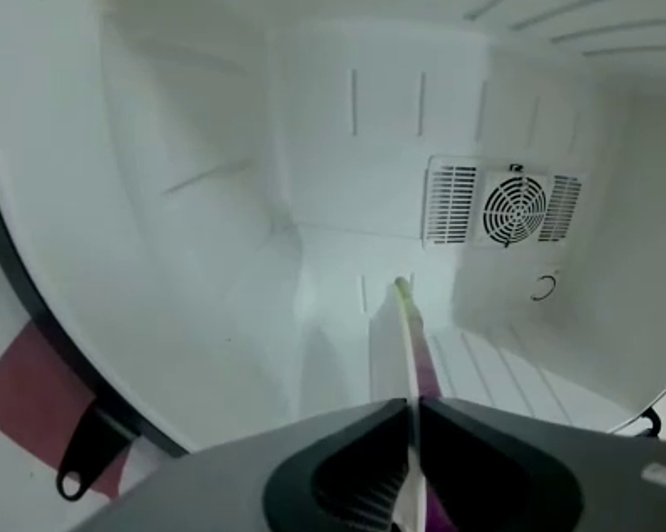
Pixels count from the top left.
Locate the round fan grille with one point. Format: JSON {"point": [507, 208]}
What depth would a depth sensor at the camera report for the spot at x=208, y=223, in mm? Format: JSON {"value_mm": 163}
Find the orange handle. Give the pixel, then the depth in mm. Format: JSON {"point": null, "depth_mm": null}
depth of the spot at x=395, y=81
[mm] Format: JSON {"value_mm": 202}
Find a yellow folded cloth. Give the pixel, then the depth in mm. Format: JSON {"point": null, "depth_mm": null}
